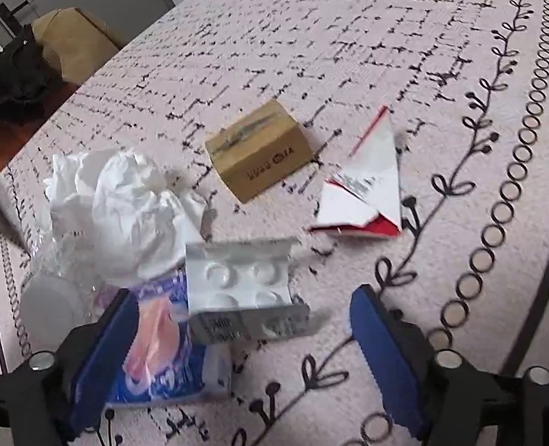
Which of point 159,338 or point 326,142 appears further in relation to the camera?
point 326,142

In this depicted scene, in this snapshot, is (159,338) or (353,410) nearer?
(353,410)

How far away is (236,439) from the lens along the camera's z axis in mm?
114

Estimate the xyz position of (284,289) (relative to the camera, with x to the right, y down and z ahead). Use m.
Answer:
(0.004, 0.024, 0.128)

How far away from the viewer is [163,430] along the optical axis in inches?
4.93

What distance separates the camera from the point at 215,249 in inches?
4.84

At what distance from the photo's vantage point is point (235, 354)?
0.446 ft

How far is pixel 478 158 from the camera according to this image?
5.53 inches

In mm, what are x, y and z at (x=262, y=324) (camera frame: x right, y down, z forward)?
(-4, 35, 116)

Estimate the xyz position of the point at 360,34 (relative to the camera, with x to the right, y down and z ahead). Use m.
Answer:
(0.069, -0.143, 0.237)

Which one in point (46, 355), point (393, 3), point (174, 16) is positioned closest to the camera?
point (46, 355)

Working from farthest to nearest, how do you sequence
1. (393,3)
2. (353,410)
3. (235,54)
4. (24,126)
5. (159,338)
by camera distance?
(24,126)
(235,54)
(393,3)
(159,338)
(353,410)

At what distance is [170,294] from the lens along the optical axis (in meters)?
0.140

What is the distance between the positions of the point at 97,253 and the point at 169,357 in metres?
0.075

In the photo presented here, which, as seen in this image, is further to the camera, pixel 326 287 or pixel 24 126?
pixel 24 126

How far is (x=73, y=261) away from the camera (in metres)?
0.166

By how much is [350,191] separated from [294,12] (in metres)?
0.256

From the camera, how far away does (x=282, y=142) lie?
16.6 centimetres

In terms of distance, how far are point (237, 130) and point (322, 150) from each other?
0.046m

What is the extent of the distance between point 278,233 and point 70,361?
110 mm

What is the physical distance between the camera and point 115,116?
0.340 meters

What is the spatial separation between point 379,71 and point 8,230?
22.7cm

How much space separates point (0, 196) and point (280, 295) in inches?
5.21
